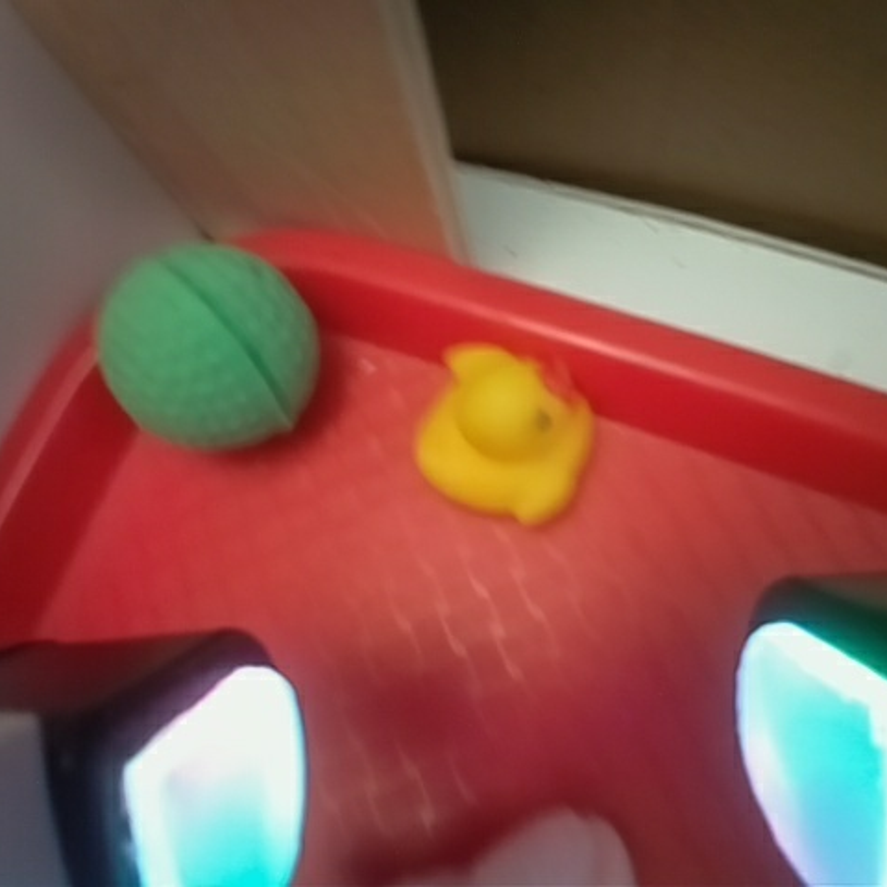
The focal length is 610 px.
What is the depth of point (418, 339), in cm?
13.2
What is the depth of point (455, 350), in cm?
12.9
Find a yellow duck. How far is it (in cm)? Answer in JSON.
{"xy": [505, 433], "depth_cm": 10.6}
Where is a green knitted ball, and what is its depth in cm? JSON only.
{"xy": [207, 344], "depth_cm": 10.5}
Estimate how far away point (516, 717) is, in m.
0.113
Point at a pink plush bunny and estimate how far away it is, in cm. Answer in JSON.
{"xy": [531, 854], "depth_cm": 8.8}
